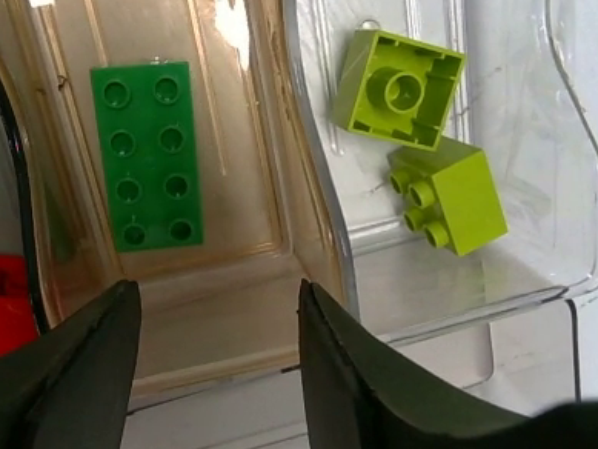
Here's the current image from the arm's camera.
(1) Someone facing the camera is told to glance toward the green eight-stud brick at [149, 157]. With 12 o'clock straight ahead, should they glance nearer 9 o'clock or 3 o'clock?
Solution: 3 o'clock
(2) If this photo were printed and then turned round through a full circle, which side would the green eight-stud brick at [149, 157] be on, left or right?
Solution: Left
